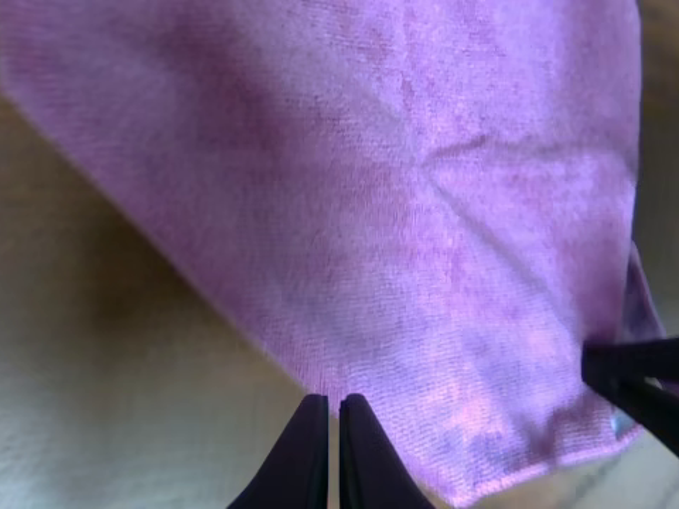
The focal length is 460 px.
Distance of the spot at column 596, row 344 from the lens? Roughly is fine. 0.22 metres.
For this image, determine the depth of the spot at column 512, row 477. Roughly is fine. 0.19 metres.
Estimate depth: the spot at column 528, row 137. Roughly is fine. 0.20 metres.
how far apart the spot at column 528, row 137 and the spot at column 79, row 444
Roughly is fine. 0.20 metres.
